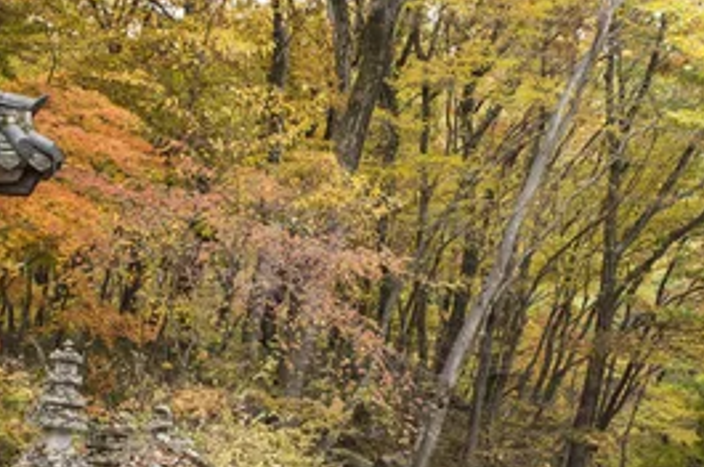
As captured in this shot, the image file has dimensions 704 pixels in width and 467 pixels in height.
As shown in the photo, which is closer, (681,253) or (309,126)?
(309,126)

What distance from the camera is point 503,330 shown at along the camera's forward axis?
20.6 meters

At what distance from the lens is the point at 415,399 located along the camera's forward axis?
14.3 m

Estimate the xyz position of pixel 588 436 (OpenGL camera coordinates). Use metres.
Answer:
(4.08, -3.51, -18.41)

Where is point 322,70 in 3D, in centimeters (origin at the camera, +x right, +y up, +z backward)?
(-42, 250, -1682)

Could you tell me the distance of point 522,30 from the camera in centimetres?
1554

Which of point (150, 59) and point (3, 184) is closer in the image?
point (3, 184)

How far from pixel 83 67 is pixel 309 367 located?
181 inches

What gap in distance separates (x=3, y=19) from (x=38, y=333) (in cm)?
471

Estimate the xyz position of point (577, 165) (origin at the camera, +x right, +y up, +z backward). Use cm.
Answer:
(368, 111, -1741)

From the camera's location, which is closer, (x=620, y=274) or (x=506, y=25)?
(x=506, y=25)

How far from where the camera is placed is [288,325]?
41.7 feet

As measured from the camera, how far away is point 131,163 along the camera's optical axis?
1202 cm

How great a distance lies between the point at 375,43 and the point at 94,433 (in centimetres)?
536

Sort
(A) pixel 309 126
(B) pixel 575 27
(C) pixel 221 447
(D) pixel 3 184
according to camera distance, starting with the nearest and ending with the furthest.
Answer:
(D) pixel 3 184
(C) pixel 221 447
(A) pixel 309 126
(B) pixel 575 27

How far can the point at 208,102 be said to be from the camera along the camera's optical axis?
1425 cm

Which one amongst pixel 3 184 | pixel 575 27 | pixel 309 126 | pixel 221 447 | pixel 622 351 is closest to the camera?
pixel 3 184

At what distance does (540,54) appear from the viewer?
15887 mm

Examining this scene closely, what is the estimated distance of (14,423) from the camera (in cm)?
1009

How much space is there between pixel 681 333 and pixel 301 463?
975 cm

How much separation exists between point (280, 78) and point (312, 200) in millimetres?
4131

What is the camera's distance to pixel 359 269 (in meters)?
11.5

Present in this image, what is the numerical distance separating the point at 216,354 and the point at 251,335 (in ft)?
2.22
